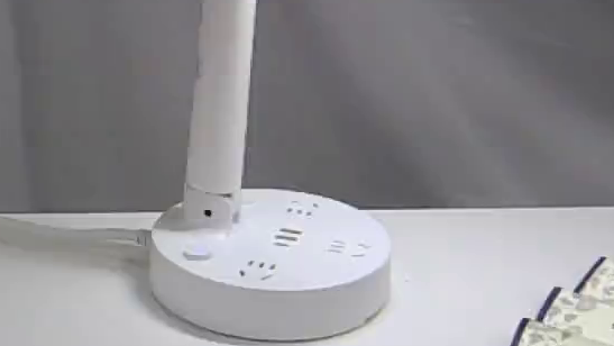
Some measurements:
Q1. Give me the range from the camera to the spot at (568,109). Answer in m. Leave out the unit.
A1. 1.60

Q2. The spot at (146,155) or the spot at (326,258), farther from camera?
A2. spot at (146,155)

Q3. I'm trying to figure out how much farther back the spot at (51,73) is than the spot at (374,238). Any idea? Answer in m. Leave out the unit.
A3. 0.76

